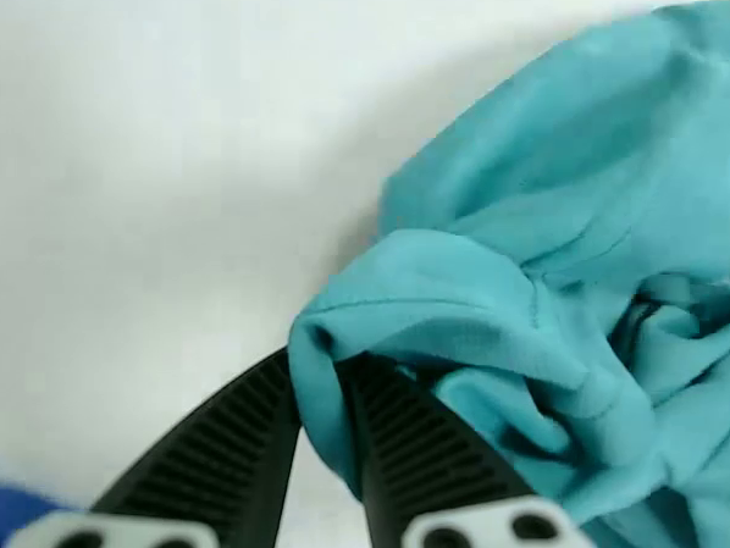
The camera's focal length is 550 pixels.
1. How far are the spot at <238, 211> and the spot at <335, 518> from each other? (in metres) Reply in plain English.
A string stretched from the spot at <238, 211> to the spot at <335, 518> would measure 0.127 m.
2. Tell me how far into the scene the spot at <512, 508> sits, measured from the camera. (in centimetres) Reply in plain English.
Along the camera's viewing axis, the spot at <512, 508> is 7.8 cm out.
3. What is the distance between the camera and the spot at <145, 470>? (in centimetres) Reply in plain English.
Measured from the camera, the spot at <145, 470> is 8.6 cm away.
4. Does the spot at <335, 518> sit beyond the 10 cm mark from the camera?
Yes
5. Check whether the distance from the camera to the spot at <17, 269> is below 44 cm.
Yes
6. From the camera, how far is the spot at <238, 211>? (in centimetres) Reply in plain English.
In camera coordinates, the spot at <238, 211> has a depth of 22.0 cm.
